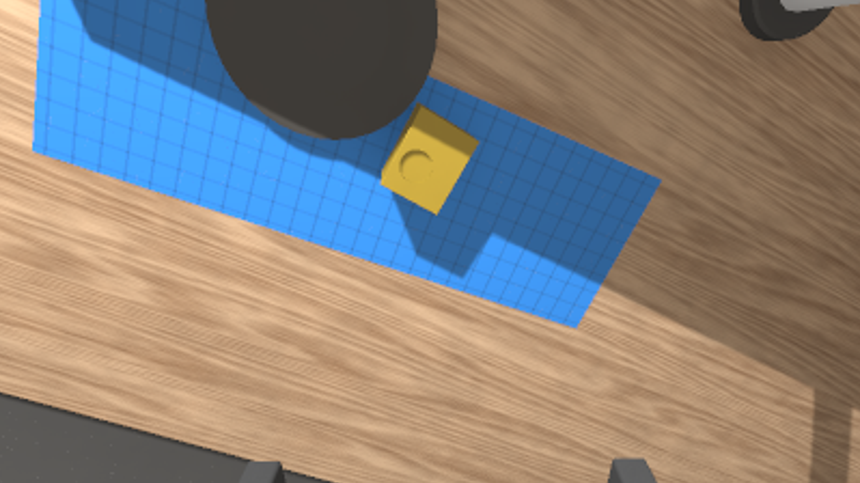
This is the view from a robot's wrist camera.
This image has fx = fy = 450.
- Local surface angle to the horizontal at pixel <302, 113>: 19°
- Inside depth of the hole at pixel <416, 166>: 0.004 meters
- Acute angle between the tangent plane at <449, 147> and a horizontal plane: 0°
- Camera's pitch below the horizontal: 70°
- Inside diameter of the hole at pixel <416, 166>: 0.029 meters
